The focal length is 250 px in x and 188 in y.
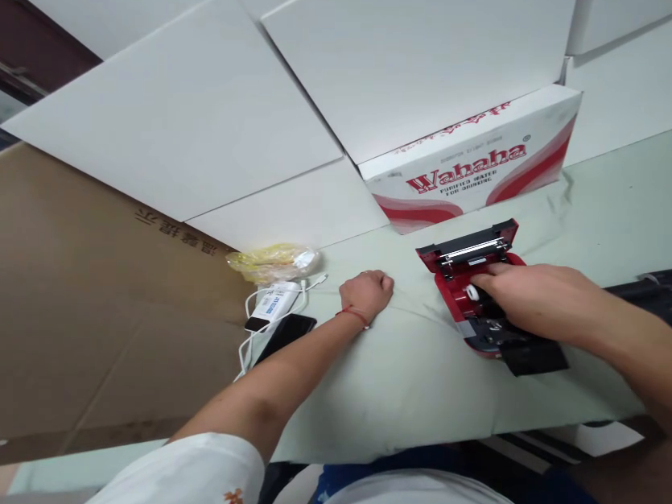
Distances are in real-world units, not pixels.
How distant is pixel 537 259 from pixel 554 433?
0.698 m

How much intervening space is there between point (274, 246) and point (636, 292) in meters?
0.615

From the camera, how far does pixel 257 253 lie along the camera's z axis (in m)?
0.605

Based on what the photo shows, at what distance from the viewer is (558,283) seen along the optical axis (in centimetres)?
17.6

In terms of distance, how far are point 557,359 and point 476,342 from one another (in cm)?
7.8

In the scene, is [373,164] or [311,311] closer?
[373,164]

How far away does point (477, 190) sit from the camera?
44.4 centimetres

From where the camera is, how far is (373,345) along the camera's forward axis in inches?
15.61

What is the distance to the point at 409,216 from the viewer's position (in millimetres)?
491

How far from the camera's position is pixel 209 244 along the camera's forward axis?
594 mm

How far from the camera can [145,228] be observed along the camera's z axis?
0.491 meters

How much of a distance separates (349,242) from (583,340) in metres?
0.486

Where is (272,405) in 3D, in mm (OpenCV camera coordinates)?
(-63, 203, 256)

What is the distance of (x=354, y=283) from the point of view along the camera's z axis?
1.470 feet

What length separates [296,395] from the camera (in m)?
0.280

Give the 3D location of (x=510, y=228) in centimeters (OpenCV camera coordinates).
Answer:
(20.1, -3.7, 26.7)

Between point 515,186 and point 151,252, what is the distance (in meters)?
0.659

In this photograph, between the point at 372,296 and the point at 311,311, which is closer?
the point at 372,296

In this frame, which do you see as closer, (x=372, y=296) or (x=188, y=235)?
(x=372, y=296)

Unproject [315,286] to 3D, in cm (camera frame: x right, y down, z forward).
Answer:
(-4.2, 9.8, 56.0)

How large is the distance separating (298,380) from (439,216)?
1.440 feet
